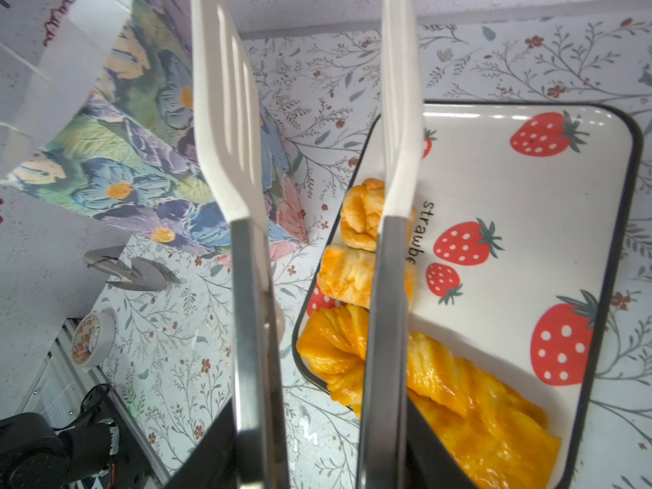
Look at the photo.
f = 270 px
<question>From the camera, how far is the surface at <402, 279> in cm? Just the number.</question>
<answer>7.0</answer>
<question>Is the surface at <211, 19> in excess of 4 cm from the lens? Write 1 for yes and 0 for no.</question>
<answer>1</answer>
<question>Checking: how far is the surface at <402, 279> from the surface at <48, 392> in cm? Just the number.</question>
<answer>79.2</answer>
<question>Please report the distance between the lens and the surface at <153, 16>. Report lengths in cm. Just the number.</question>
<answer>19.7</answer>
